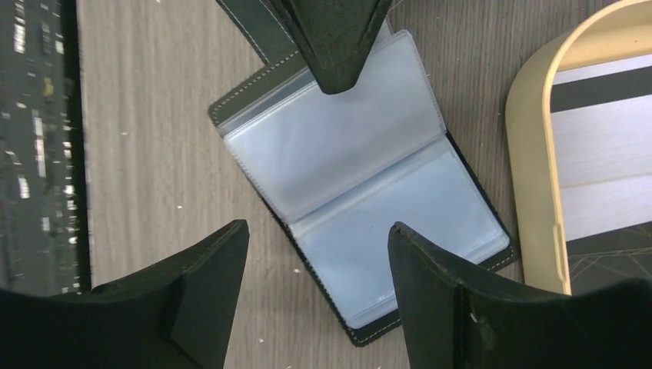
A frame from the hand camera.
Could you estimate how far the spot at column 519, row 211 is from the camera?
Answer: 16.6 centimetres
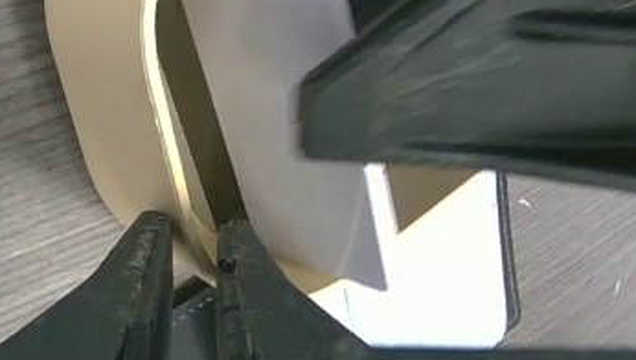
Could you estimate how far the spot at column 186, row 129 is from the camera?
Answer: 17.1 centimetres
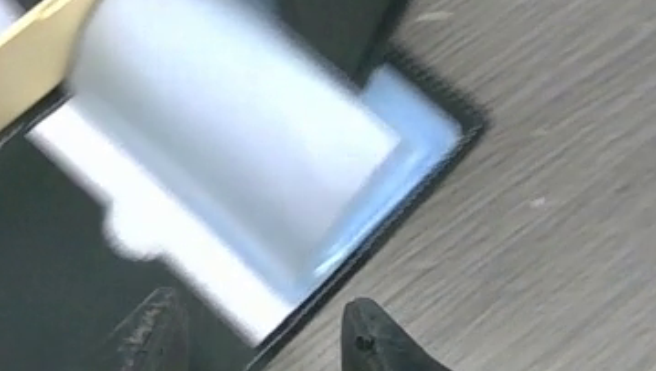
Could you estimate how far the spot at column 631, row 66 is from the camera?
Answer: 26.7 centimetres
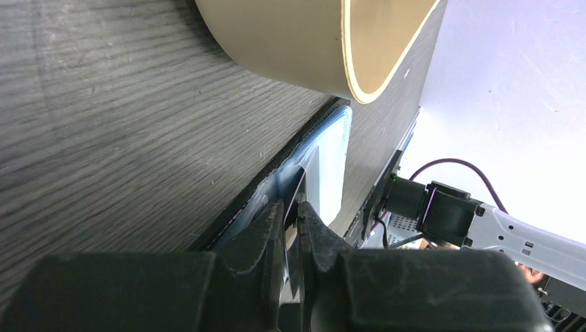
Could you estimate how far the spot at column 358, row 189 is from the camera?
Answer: 34.3 centimetres
